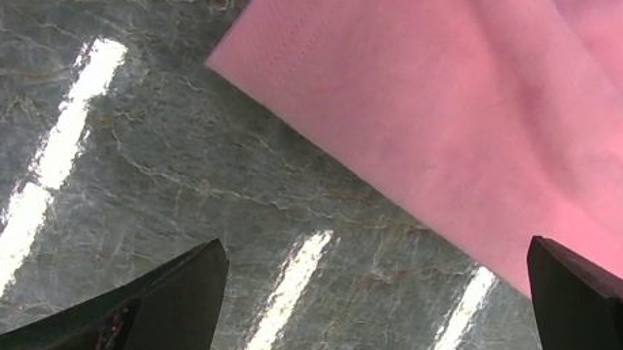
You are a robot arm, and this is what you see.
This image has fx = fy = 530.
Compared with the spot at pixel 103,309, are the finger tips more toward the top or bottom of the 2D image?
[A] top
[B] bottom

A

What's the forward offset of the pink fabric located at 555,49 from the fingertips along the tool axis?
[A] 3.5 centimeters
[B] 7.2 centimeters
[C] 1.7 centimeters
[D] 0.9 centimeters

B

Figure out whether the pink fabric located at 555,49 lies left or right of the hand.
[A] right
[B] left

A

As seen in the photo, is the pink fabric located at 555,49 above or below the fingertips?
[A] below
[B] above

B

